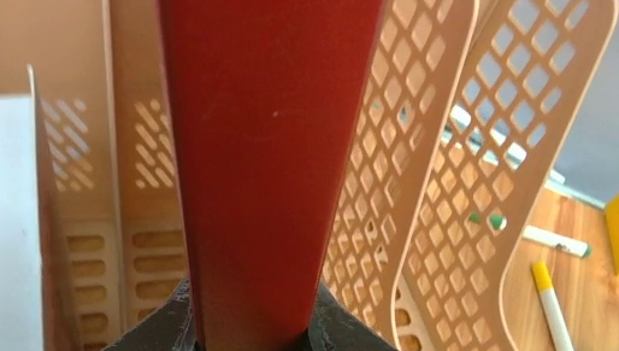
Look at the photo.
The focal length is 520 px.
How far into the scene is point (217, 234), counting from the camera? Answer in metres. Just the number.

0.070

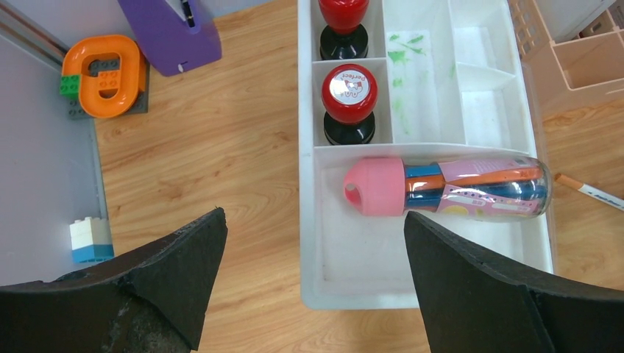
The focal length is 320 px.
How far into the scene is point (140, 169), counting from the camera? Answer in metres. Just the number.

0.490

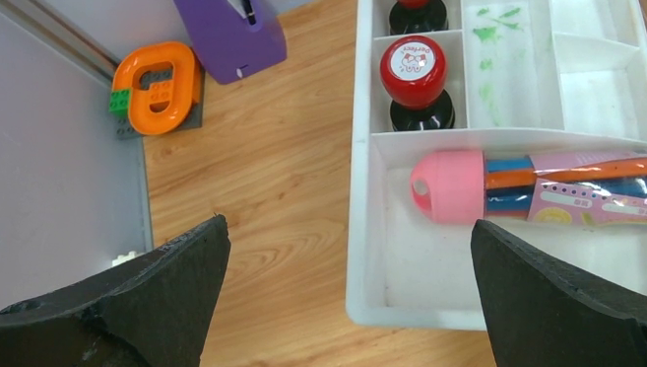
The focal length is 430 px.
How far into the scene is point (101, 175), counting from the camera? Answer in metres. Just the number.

0.573

